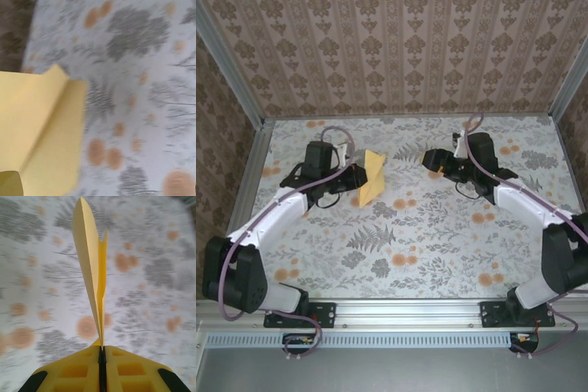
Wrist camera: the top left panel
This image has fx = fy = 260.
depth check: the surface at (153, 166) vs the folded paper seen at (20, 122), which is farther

The surface at (153, 166).

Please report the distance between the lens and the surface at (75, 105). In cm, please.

~23.8 centimeters.

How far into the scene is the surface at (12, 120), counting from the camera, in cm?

~23.1 centimeters.

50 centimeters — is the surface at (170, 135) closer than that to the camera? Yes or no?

Yes.

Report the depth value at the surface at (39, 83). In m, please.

~0.228 meters.

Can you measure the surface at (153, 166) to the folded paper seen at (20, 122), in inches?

~6.4 inches.

